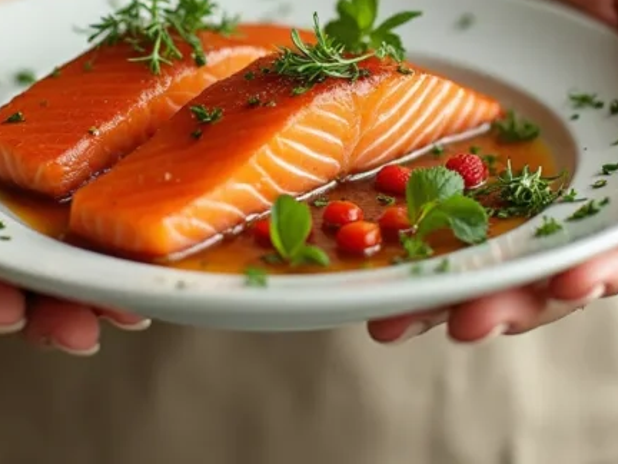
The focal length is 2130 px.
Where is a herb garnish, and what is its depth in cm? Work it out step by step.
Location: (160, 19)
Edge pixels: (96, 22), (236, 19)
Size in pixels = √((236 − 96)² + (22 − 19)²) = 140 px
Real size ≈ 4.5 cm
Depth = focal length × real size ÷ size in pixels = 2130 × 4.5 ÷ 140 = 68.5 cm
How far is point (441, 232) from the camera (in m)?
0.577
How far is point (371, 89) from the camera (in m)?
0.641
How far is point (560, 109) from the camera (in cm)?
63.9
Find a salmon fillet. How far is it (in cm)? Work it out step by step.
Location: (265, 153)
Edge pixels: (69, 221), (491, 98)
Size in pixels = √((491 − 69)² + (221 − 98)²) = 440 px
Real size ≈ 13.0 cm
Depth = focal length × real size ÷ size in pixels = 2130 × 13.0 ÷ 440 = 62.9 cm
